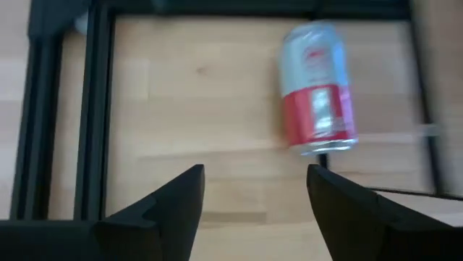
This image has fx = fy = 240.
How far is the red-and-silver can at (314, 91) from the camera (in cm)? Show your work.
True size ~ 13.3 cm
Endpoints: (305, 24), (324, 152)
Size in the image = sqrt((324 - 305)**2 + (152 - 24)**2) = 129 px
Depth = focal length * true size / size in the image = 240 * 13.3 / 129 = 24.7 cm
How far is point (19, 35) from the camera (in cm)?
25.5
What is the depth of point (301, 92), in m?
0.231
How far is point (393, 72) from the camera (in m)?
0.294
